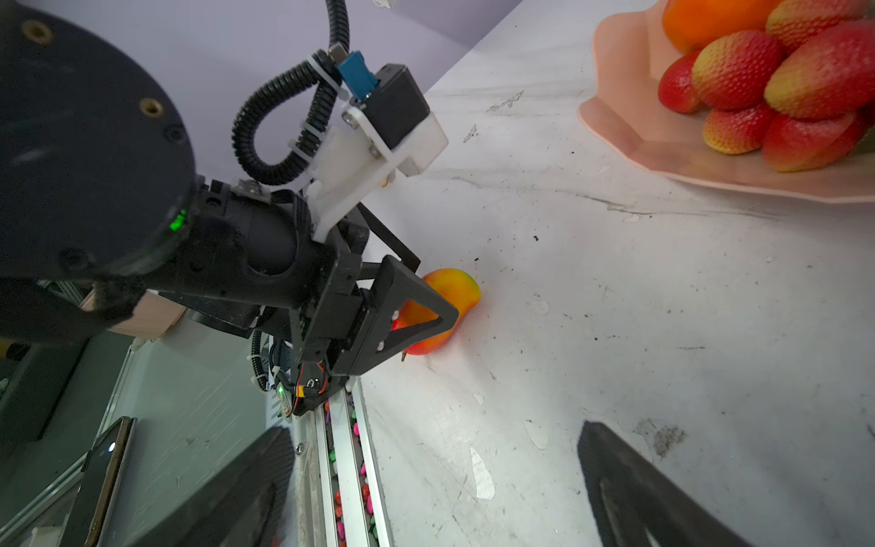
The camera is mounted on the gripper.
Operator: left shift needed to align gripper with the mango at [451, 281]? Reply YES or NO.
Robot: NO
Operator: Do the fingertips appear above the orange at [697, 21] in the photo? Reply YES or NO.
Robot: NO
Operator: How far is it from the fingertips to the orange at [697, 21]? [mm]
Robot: 299 millimetres
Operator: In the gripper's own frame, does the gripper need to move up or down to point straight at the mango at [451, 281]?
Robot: down
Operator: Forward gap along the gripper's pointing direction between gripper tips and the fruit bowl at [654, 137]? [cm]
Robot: 18.2 centimetres
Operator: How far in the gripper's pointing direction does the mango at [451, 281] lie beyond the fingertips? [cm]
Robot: 15.5 centimetres
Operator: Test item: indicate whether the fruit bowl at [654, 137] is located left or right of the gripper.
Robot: right
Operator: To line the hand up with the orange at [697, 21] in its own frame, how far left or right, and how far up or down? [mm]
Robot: right by 185 millimetres, up by 132 millimetres
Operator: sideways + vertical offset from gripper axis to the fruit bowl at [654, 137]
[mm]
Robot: right by 170 millimetres, up by 63 millimetres
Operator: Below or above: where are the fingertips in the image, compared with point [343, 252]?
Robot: below
